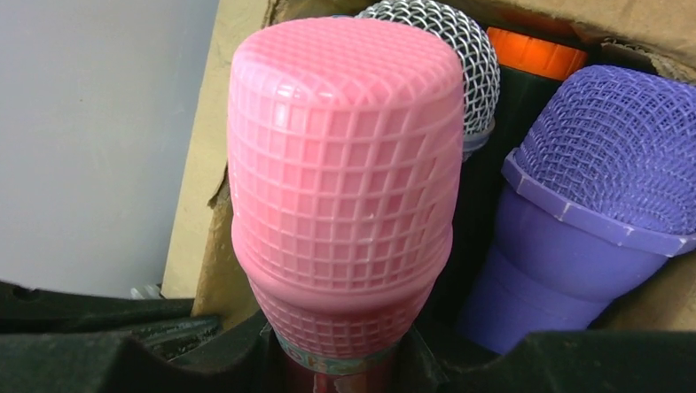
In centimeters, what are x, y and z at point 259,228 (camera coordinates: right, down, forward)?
(-1.6, 0.6, 7.0)

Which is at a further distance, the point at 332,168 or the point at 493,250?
the point at 493,250

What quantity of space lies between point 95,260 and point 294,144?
18.58 inches

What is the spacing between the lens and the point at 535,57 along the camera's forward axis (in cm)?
12.4

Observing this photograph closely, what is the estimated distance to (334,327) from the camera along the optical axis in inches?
3.08

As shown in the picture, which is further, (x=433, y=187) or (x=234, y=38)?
(x=234, y=38)

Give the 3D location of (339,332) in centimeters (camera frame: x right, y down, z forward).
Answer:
(-0.2, 2.8, 7.9)

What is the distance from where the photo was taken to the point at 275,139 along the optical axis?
0.061 m

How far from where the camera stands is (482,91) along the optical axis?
0.118 meters

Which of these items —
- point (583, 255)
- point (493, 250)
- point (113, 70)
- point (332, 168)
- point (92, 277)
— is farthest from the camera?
point (92, 277)

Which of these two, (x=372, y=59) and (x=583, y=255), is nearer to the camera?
(x=372, y=59)

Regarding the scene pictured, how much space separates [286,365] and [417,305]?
0.103 feet

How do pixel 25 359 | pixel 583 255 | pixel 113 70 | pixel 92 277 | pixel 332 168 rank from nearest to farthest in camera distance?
pixel 25 359
pixel 332 168
pixel 583 255
pixel 113 70
pixel 92 277

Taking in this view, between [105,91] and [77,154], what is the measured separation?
68 millimetres

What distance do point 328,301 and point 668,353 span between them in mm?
51

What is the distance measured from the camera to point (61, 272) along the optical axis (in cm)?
40.8

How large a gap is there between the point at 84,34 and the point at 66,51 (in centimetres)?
2.2

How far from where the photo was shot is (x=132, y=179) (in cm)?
43.0

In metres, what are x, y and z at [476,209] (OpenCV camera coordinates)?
(0.047, 0.005, 0.140)

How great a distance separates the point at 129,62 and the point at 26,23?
8.3 centimetres

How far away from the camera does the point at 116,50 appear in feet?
1.207

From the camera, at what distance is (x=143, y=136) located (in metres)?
0.420

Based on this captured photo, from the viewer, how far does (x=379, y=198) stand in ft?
0.209
